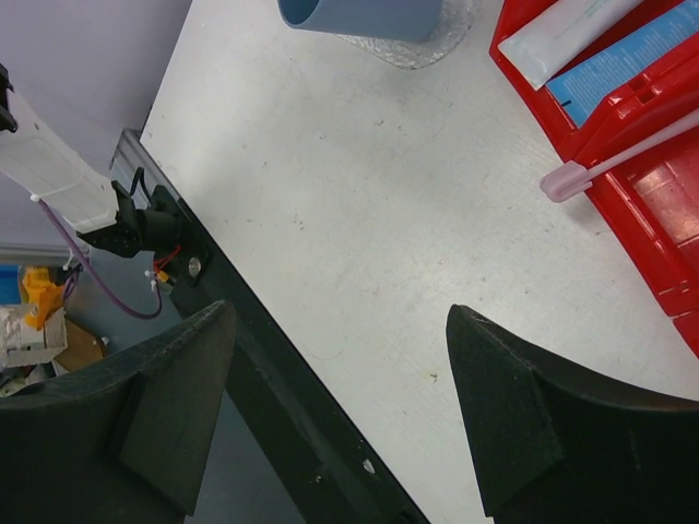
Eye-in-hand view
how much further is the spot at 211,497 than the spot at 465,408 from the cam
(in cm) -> 47.8 cm
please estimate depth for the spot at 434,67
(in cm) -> 41.6 cm
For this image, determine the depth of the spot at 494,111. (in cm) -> 37.7 cm
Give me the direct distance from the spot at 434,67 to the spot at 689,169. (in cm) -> 23.3 cm
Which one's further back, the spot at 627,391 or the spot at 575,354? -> The spot at 575,354
